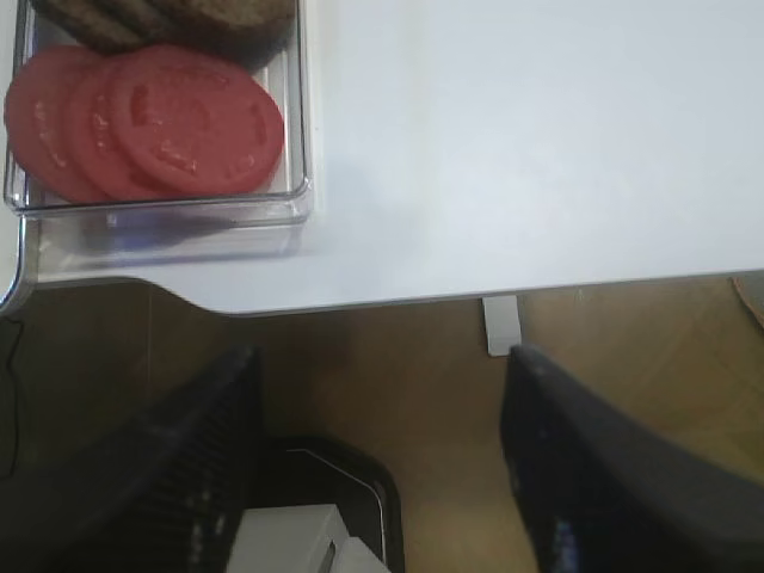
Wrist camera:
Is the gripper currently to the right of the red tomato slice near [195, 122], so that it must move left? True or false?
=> True
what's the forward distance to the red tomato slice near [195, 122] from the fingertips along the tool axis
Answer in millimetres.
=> 180 mm
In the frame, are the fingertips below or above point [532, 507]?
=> Above
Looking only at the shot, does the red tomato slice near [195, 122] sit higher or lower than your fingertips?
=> Higher
